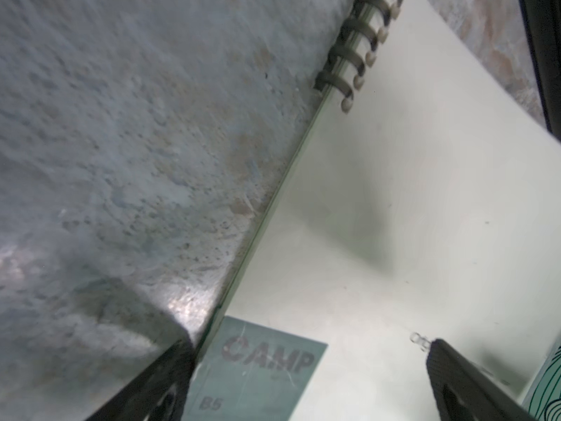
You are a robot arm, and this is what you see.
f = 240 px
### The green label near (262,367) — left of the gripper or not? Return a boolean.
True

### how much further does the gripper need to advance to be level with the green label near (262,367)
Approximately 0.2in.

